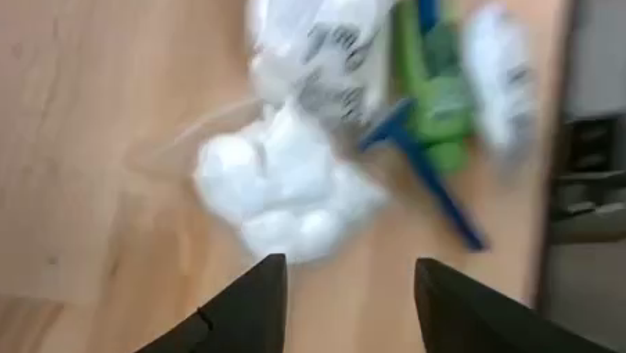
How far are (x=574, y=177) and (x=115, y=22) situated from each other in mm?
293

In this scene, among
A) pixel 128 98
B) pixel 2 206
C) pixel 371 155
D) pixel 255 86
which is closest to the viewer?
pixel 2 206

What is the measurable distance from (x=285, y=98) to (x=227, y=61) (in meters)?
0.036

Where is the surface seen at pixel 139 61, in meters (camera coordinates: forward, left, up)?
(0.198, 0.076, 0.050)

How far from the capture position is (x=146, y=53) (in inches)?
7.85

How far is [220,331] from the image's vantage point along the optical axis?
0.067 metres

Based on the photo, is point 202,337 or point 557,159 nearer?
point 202,337

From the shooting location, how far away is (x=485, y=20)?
0.802ft

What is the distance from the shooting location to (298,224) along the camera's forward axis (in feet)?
0.639

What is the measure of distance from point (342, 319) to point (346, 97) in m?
0.116

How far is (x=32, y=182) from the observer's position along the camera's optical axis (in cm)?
17.6

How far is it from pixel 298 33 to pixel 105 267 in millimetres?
130

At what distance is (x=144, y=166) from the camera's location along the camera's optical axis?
7.72 inches

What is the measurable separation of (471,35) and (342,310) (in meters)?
0.165

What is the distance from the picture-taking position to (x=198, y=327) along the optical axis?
0.069 meters

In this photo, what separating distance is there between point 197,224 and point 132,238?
2.9cm

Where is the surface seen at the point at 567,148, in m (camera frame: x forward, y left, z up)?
(0.314, -0.178, 0.019)

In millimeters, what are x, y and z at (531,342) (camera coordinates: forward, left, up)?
(64, -32, -24)

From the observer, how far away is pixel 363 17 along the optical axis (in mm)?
213

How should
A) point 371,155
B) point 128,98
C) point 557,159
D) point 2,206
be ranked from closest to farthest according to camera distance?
point 2,206
point 128,98
point 371,155
point 557,159

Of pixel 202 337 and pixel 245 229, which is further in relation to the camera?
pixel 245 229

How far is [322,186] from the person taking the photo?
0.194 metres
